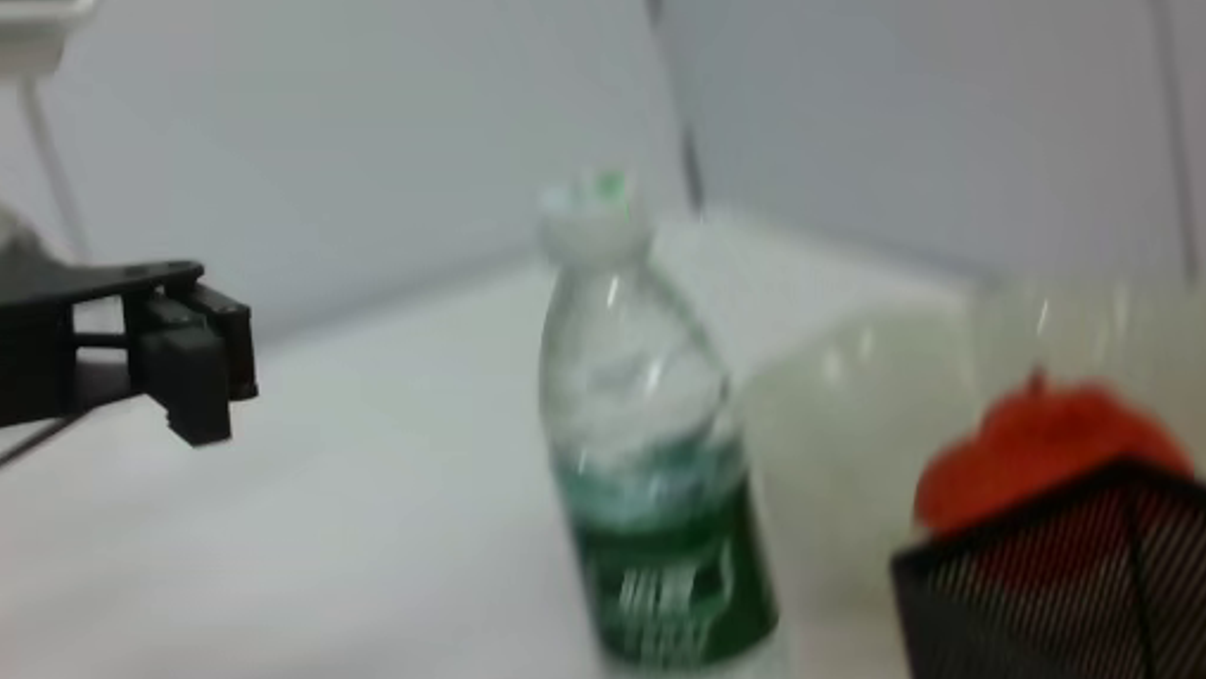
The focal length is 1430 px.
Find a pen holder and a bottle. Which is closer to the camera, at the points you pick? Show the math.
Pen holder: pixel (1090, 616), depth ≈ 34.6 cm
Bottle: pixel (651, 544), depth ≈ 41.9 cm
Compare the depths: 34.6 < 41.9
Closer to the camera: pen holder
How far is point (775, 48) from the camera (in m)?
0.87
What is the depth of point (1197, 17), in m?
0.59
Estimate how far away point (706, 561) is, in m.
0.42
